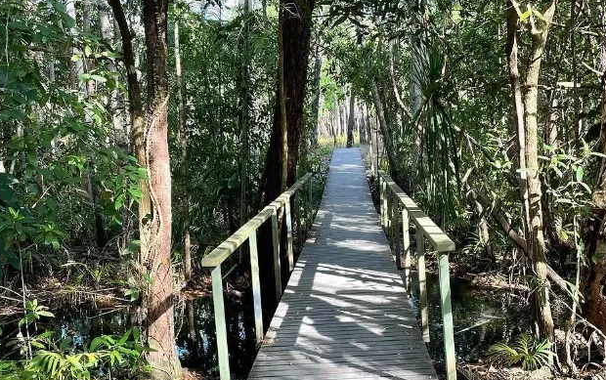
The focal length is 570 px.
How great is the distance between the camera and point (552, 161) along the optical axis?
347 cm

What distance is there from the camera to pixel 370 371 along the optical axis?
10.4 feet

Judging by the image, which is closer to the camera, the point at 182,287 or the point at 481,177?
the point at 481,177

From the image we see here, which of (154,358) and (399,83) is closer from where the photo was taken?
(154,358)

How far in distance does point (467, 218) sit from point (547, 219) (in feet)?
7.55

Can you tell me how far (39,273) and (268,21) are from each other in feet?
16.1

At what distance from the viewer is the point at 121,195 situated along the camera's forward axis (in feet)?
11.2

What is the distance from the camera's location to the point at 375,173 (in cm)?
1506

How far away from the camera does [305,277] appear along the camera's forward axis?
5.13 meters

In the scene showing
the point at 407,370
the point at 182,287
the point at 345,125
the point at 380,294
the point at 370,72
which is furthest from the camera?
the point at 345,125

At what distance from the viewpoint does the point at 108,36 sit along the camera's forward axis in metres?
8.81

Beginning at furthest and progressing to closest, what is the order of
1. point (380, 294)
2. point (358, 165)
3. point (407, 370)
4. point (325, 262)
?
point (358, 165)
point (325, 262)
point (380, 294)
point (407, 370)

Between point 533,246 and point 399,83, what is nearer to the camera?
point 533,246

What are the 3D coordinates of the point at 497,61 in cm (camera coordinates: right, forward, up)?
(186, 546, 124)

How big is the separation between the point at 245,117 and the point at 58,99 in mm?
4717

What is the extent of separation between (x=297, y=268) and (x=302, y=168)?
15.9 ft

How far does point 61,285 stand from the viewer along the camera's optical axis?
7303mm

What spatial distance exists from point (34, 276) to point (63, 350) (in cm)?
497

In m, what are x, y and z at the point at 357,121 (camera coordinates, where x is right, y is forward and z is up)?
(4.07, 42.58, 5.13)

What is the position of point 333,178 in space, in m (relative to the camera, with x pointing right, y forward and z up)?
(0.72, 13.35, 0.28)

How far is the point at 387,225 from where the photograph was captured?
24.8 feet

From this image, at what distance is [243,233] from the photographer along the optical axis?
345 centimetres

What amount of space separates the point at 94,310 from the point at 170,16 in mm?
4211
